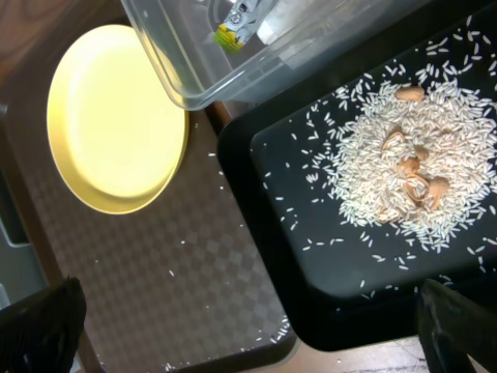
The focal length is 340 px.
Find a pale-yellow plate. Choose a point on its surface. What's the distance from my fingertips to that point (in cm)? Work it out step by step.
Where the fingertips would meet: at (244, 308), depth ≈ 9.5 cm
Pale-yellow plate: at (116, 122), depth ≈ 35.1 cm
Forward = object depth − fingertip depth = 35.1 − 9.5 = 25.6 cm
Right of the fingertips ≈ -13.5 cm
Down from the fingertips ≈ -10.0 cm
Distance = √(forward² + right² + down²) = √(25.6² + (-13.5)² + (-10.0)²) = 30.6 cm
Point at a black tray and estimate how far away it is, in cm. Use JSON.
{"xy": [342, 321], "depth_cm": 26.9}
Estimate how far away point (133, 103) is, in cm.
33.9
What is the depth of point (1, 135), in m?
0.436
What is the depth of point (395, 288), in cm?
25.4
